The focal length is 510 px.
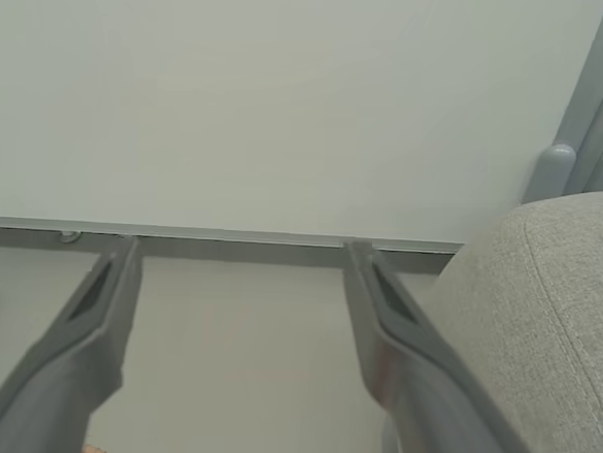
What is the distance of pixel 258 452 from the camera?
0.546 metres

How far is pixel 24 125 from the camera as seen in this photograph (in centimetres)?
59.5

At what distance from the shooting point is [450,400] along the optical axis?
7.4cm

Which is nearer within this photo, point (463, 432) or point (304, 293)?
point (463, 432)

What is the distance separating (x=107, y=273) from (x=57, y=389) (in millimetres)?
28

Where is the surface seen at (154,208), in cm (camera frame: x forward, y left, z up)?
(67.9, 20.3, 2.4)

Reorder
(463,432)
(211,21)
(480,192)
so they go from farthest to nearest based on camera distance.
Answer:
(480,192) > (211,21) > (463,432)

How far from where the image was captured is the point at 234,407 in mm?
585

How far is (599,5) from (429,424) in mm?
579

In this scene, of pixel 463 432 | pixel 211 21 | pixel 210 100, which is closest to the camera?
pixel 463 432

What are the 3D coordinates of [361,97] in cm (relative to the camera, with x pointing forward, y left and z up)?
(57.9, -6.6, 14.4)

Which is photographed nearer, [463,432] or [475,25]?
[463,432]

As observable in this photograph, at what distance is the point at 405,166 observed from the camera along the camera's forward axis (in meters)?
0.639

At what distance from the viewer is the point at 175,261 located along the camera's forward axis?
2.487 feet

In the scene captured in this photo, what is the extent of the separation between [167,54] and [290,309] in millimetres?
368

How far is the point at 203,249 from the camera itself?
2.576 ft

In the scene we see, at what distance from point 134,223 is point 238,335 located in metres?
0.217

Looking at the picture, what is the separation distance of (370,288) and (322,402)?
54.0 cm

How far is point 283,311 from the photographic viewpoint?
69.9cm

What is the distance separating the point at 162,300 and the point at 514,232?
1.592 ft

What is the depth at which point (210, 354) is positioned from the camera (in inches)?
25.02

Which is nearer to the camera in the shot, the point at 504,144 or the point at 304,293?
the point at 504,144

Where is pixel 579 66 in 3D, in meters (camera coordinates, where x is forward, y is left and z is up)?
(0.563, -0.286, 0.166)
